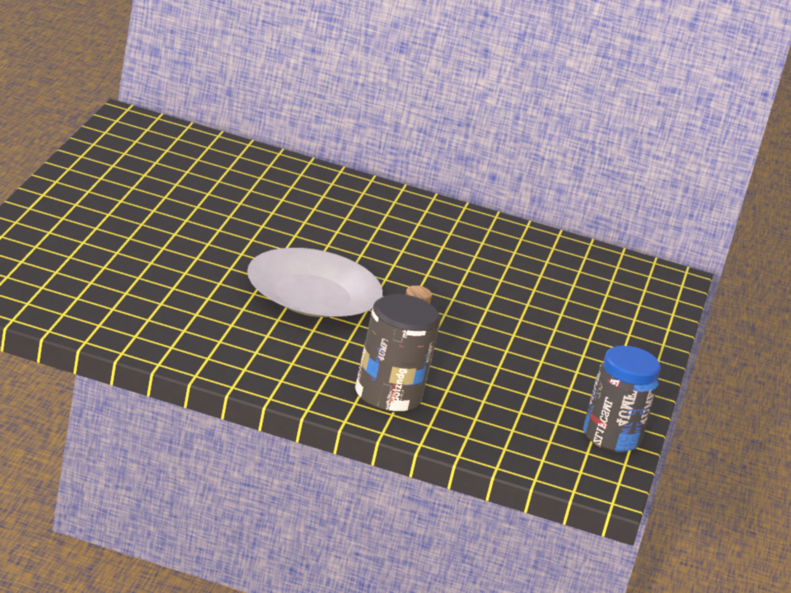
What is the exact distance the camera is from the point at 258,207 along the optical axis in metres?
2.836

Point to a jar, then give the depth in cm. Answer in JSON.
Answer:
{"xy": [622, 399], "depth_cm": 245.0}

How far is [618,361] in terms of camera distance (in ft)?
8.046

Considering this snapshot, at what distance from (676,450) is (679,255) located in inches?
42.33

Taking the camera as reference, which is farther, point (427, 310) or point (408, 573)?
point (408, 573)

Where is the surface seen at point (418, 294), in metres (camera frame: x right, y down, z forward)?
(0.027, -0.002, 2.651)

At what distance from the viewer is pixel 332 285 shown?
2.687 meters

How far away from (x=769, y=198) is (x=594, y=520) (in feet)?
9.165

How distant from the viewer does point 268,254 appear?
268.9cm

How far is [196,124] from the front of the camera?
301.2 centimetres

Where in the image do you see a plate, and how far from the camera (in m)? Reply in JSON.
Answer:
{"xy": [314, 282], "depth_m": 2.685}

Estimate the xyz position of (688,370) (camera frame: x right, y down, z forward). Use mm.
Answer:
(394, 99, 3074)

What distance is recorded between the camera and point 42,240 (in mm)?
2652

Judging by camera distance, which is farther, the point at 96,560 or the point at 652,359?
the point at 96,560

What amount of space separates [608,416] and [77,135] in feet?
2.777

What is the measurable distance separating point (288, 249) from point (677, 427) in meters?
1.550

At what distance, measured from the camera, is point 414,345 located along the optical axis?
7.959 ft

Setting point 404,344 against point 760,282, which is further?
point 760,282

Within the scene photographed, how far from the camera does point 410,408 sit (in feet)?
8.109
